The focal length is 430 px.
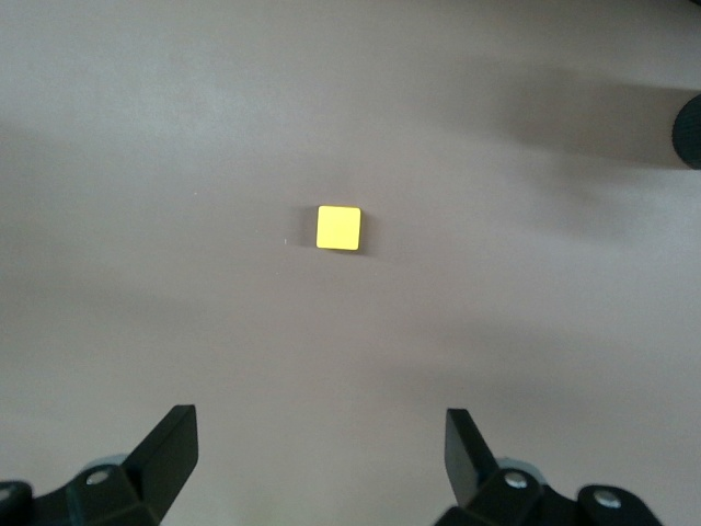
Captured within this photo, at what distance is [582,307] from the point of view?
563 millimetres

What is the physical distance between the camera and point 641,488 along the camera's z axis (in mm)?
599

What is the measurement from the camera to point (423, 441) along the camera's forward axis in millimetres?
593

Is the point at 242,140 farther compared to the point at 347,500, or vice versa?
the point at 347,500

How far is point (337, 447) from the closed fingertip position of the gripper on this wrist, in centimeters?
47.5

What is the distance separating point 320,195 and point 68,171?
326mm

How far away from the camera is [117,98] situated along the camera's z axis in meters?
0.53

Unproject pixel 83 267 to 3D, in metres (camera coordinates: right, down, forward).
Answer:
(-0.358, 0.004, 0.558)

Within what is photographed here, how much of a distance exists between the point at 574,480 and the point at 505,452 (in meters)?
0.11

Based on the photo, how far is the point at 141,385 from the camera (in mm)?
583

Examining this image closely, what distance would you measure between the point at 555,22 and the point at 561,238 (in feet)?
0.87

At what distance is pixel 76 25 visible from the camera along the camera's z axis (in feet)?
1.68

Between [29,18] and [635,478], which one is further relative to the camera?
[635,478]

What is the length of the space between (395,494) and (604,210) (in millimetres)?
483

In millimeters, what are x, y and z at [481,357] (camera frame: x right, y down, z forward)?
(174, 126, 574)

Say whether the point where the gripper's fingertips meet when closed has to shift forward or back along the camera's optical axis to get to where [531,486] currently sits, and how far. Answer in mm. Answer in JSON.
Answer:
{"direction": "back", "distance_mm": 61}

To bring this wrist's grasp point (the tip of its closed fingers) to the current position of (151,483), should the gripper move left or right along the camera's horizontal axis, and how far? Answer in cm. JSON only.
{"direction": "left", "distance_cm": 4.5}

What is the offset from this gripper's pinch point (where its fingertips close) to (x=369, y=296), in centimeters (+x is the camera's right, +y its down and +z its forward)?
(3.2, -1.8, 39.9)

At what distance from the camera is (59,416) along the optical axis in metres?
0.59

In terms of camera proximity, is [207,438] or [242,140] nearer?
[242,140]

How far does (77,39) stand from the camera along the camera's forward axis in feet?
1.69

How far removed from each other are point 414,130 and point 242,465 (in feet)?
1.69

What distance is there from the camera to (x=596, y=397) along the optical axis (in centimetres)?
58.1

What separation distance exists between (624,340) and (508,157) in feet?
0.97

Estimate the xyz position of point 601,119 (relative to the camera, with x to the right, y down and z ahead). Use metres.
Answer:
(0.312, -0.182, 0.527)
